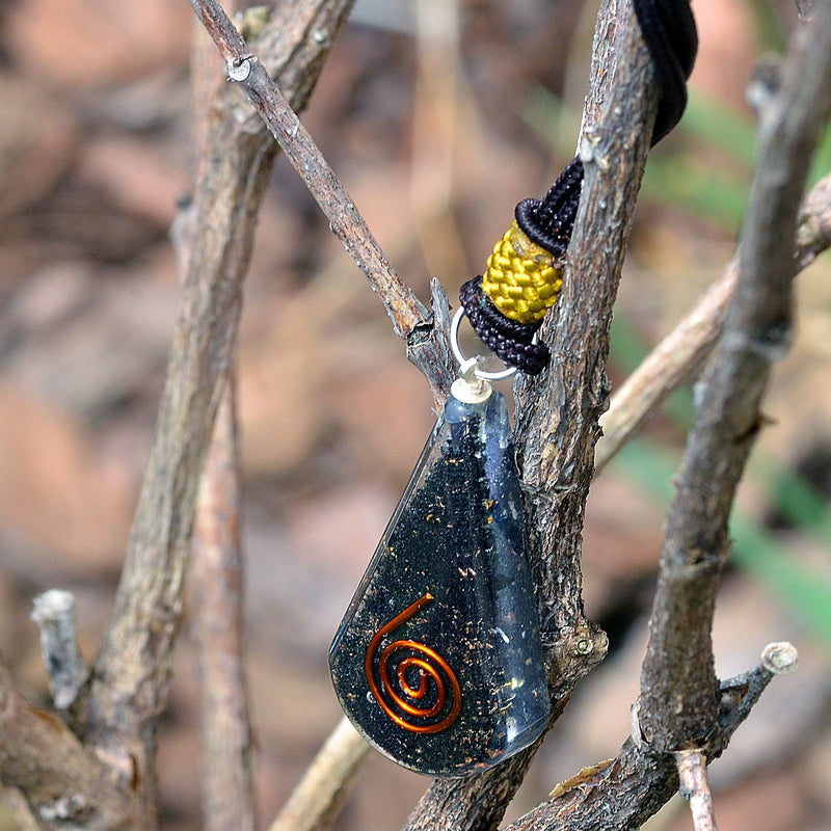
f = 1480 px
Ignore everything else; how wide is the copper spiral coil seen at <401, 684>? 1.1 cm
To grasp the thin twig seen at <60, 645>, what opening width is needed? 0.6 cm
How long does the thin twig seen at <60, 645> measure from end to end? 1.9 cm
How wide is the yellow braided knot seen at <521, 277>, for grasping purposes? 1.0 cm
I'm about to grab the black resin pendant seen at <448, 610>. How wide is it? 2.3 cm
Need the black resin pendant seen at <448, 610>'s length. 4.8 cm
